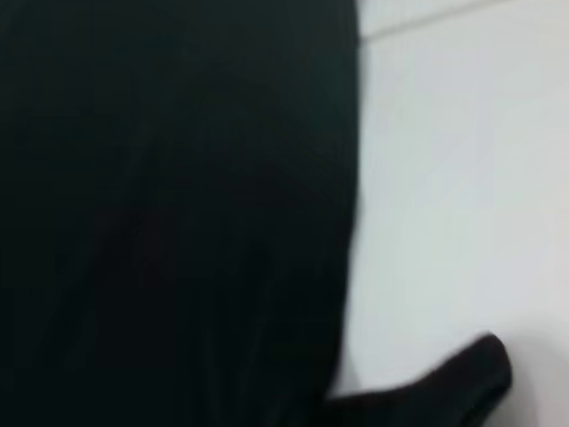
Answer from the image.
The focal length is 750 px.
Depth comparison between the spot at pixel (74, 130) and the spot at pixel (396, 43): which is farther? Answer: That would be the spot at pixel (74, 130).
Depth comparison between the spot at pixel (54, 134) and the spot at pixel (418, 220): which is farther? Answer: That would be the spot at pixel (54, 134).
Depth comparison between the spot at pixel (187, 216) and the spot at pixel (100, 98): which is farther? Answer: That would be the spot at pixel (100, 98).
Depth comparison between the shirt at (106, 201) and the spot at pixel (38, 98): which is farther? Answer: That would be the spot at pixel (38, 98).
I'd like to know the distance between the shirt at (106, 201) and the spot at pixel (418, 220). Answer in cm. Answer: I get 16.1 cm.
